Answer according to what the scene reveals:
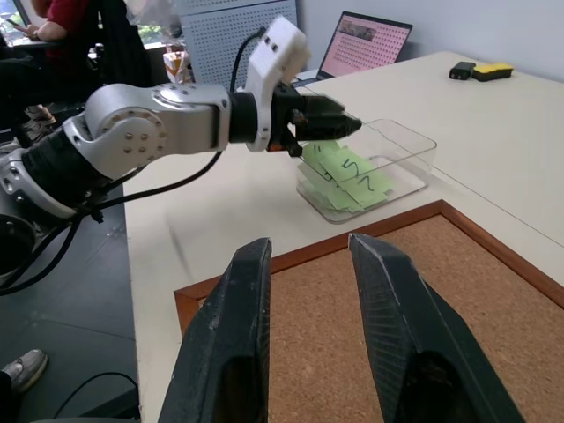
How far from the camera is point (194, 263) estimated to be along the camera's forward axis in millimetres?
341

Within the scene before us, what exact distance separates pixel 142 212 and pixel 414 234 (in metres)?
0.31

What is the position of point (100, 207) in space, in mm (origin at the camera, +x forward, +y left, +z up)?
(306, 159, 5)

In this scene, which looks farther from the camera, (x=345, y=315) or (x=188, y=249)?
(x=188, y=249)

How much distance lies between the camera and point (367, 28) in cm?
95.7

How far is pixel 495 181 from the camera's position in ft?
1.34

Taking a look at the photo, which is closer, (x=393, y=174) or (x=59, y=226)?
(x=59, y=226)

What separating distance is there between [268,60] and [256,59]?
18 mm

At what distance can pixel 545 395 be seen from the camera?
0.21 metres

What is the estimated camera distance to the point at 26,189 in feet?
0.88

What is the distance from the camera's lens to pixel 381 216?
36.5 centimetres

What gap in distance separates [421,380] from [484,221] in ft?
1.13

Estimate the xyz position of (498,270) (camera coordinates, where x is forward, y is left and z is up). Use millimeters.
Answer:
(290, -184, -49)

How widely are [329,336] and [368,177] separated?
0.22m

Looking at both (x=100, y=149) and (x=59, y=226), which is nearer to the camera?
(x=100, y=149)

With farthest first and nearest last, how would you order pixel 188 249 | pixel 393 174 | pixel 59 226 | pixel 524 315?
pixel 393 174 → pixel 188 249 → pixel 59 226 → pixel 524 315

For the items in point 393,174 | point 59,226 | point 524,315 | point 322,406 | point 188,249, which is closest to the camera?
point 322,406

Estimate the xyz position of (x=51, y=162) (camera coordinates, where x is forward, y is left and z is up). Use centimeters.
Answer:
(26.5, 17.6, 3.9)

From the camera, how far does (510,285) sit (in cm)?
27.7

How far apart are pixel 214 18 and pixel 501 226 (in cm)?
116.6

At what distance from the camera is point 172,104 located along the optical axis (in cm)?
27.5

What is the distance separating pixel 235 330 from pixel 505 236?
1.158ft

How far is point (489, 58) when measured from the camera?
2.391 ft
